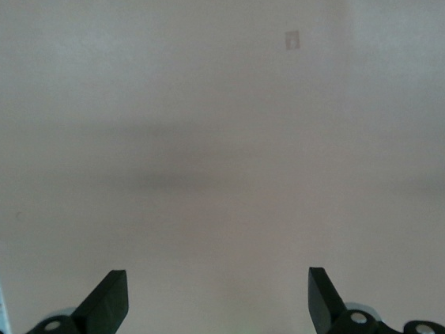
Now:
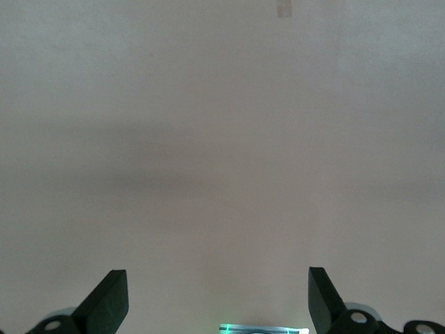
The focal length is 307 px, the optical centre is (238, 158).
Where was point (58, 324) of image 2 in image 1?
on the gripper
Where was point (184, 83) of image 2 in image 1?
[200, 112]
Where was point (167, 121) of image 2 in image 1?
[186, 147]
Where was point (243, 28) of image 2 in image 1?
[254, 60]
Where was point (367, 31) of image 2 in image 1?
[374, 59]
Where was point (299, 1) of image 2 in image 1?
[306, 33]
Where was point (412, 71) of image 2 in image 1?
[422, 96]
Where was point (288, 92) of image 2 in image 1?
[298, 119]
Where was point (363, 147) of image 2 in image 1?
[374, 170]
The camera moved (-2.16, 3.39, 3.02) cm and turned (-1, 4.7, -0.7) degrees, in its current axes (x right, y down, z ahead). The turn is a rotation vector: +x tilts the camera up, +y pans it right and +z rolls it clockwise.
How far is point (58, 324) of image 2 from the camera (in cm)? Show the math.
Match in image 1: it moves with the camera, so can't triangulate
Depth by eye ≈ 10.5 cm
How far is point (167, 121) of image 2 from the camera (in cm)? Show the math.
Match in image 1: (186, 147)
Lens distortion: small
Corrected for the turn = (186, 147) rotated by (1, -4.7, 0.7) degrees = (160, 141)
Disparity in y = 141 − 121 = 20 px
Pixels from centre = 141 − 158 = -17 px
Depth = (focal length × move down − pixels from centre × move ahead) / disparity = (307 × 3.39 − (-17) × 3.02) / 20 = (1040.73 − (-51.34)) / 20 = 1092.07 / 20 = 54.6 cm
